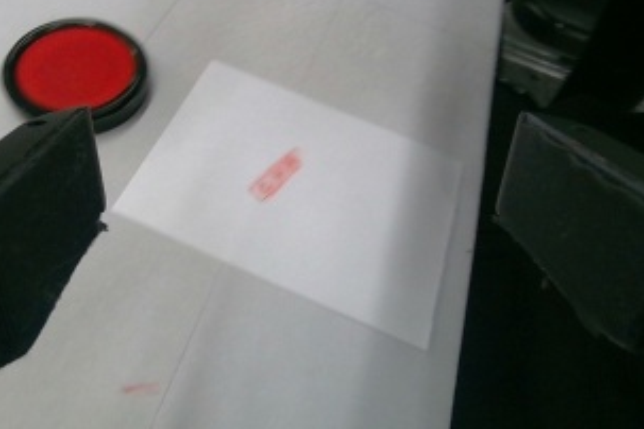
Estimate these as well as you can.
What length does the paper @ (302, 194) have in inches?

5.9 inches

